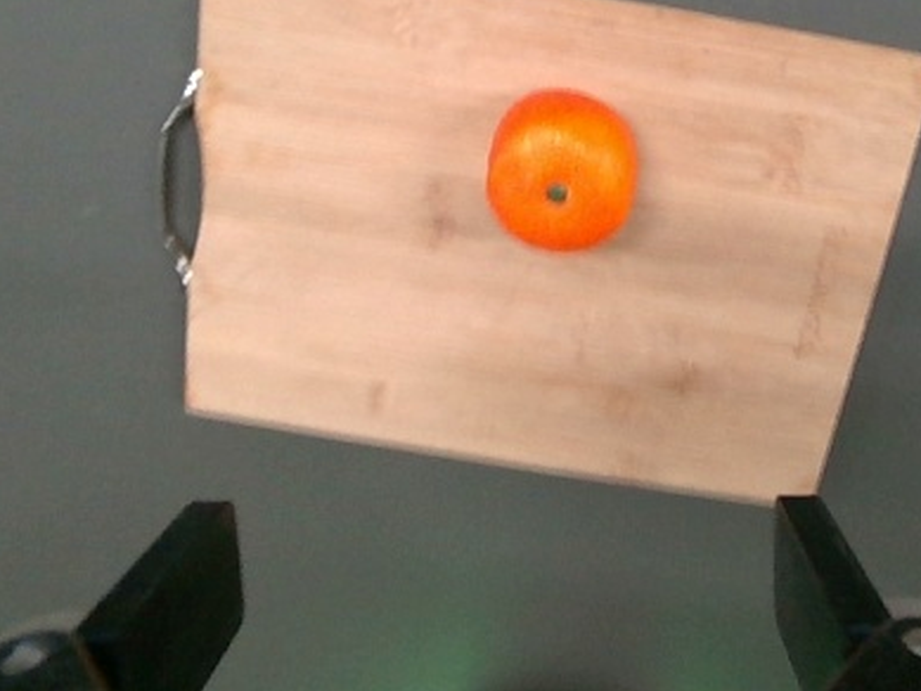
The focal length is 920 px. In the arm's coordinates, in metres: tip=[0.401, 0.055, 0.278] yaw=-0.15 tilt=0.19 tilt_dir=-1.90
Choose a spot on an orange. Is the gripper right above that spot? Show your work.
Orange: at (564, 164)
Spot straight below the gripper: (560, 216)
Offset right in the image ~ 0.003 m
Offset up in the image ~ 0.022 m
Image right, in the arm's axes = (cos(yaw), sin(yaw)) = (cos(-0.15), sin(-0.15)) = (0.989, -0.149)
Image up, in the arm's axes = (-sin(yaw), cos(yaw)) = (0.149, 0.989)
Move = offset right * image right + offset up * image up = 0.003 * (0.989, -0.149) + 0.022 * (0.149, 0.989) = (0.006, 0.021) m
Target = tip + move = (0.401, 0.055) + (0.006, 0.021) = (0.407, 0.076) m
Distance to move = sqrt(0.006**2 + 0.021**2) = 0.022 m
Lined up (within 0.02 m)? 0.022 >= 0.02, so no
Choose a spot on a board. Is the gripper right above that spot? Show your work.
Board: at (363, 306)
Spot straight below the gripper: (560, 216)
Offset right in the image ~ -0.101 m
Offset up in the image ~ -0.062 m
Image right, in the arm's axes = (cos(yaw), sin(yaw)) = (cos(-0.15), sin(-0.15)) = (0.989, -0.149)
Image up, in the arm's axes = (-sin(yaw), cos(yaw)) = (0.149, 0.989)
Move = offset right * image right + offset up * image up = -0.101 * (0.989, -0.149) + (-0.062) * (0.149, 0.989) = (-0.109, -0.046) m
Target = tip + move = (0.401, 0.055) + (-0.109, -0.046) = (0.292, 0.009) m
Distance to move = sqrt((-0.109)**2 + (-0.046)**2) = 0.118 m
Lined up (within 0.02 m)? 0.118 >= 0.02, so no
